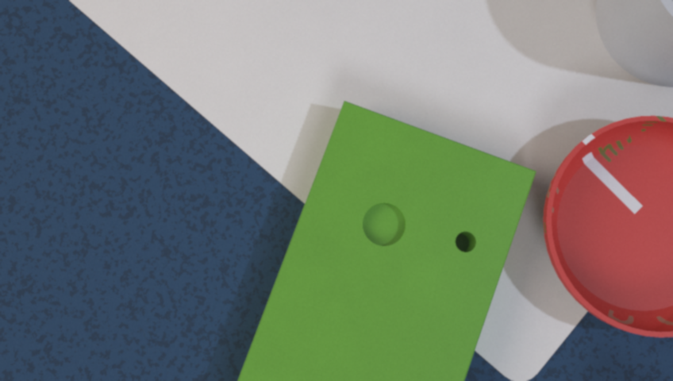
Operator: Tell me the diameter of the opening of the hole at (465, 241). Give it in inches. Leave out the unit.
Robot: 0.3
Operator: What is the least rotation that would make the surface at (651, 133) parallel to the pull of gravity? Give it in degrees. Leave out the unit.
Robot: 34
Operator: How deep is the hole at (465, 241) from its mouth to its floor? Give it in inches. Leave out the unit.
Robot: 0.5
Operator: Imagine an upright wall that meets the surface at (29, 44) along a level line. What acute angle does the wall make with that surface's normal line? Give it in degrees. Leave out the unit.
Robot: 0
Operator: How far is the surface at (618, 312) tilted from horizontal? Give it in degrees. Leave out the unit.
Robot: 46
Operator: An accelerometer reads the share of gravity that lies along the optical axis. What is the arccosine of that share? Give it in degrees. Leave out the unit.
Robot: 7
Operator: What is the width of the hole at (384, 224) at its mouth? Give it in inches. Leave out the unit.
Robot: 0.6
